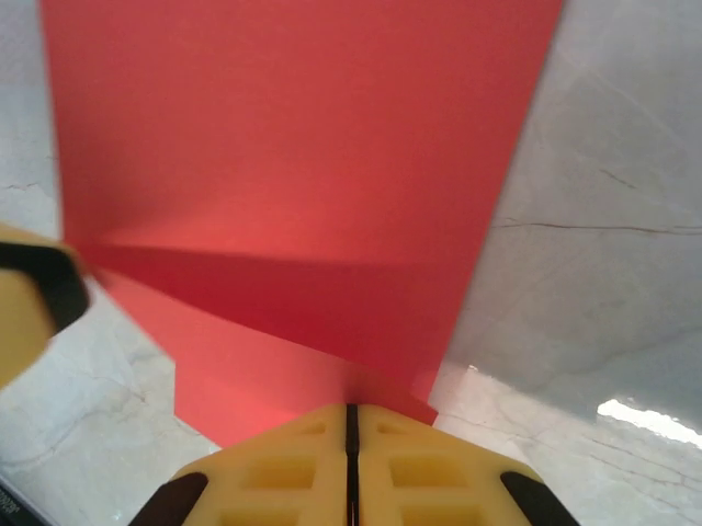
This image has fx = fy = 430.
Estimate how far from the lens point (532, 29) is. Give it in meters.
About 0.079 meters
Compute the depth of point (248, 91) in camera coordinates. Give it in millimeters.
About 112 millimeters
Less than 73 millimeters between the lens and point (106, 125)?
No
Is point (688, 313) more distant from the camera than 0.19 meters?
No
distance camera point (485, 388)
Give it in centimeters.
About 10.5 centimeters
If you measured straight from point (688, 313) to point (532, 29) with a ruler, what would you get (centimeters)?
About 6.1 centimeters
